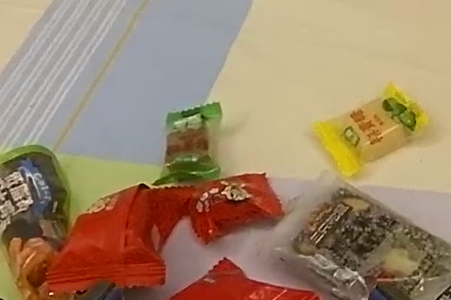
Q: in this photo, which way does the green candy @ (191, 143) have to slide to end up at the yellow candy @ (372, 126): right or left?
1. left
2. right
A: 2
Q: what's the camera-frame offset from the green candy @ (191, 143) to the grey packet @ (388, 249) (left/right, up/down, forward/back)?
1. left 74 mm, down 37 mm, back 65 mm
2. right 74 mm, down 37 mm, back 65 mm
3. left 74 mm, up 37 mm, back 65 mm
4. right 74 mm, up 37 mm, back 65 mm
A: 2
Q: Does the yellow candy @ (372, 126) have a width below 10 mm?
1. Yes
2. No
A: 2
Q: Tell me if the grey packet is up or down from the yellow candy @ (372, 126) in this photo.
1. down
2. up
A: 1
